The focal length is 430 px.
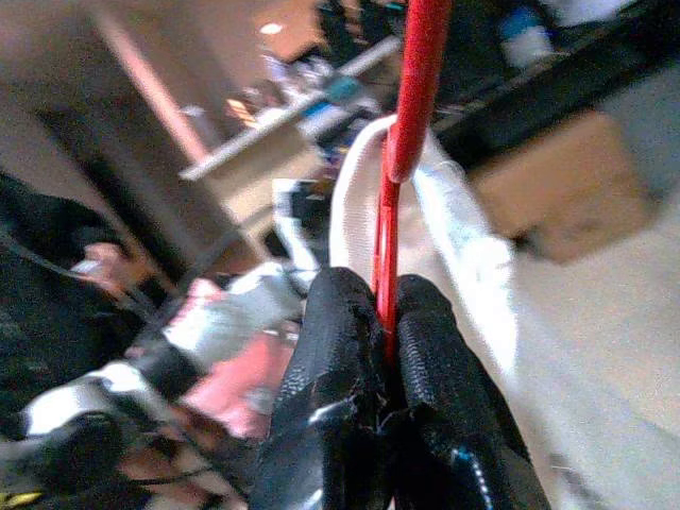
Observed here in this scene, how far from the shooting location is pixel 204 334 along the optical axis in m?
0.38

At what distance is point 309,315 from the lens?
0.08 metres

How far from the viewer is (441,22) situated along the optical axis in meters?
0.06

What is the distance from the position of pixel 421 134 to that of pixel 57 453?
362mm

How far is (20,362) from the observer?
3.075 feet

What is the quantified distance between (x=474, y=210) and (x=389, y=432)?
0.442ft

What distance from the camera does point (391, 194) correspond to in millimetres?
90

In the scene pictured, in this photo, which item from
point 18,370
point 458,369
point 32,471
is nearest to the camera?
point 458,369

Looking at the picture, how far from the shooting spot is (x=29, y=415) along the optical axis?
1.102ft

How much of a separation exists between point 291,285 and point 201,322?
8.6 cm

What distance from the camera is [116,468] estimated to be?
33.8 centimetres

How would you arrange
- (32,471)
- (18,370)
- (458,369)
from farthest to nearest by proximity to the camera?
(18,370)
(32,471)
(458,369)

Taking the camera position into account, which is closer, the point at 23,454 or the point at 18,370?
the point at 23,454

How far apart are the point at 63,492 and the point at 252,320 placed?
18.3cm

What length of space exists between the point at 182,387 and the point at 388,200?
1.126ft

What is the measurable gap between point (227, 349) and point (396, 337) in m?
0.34

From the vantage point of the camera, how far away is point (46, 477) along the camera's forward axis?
0.31 meters

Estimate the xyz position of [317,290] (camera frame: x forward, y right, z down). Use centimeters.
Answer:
(8.4, -0.4, 0.8)

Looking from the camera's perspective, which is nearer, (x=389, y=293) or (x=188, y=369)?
(x=389, y=293)

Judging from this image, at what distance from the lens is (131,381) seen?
35.7 centimetres

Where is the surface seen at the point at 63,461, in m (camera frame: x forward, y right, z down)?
(0.311, -0.201, 0.153)

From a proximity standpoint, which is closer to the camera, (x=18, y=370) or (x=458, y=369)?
(x=458, y=369)

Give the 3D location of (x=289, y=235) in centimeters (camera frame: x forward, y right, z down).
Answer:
(39.2, -4.6, -1.4)
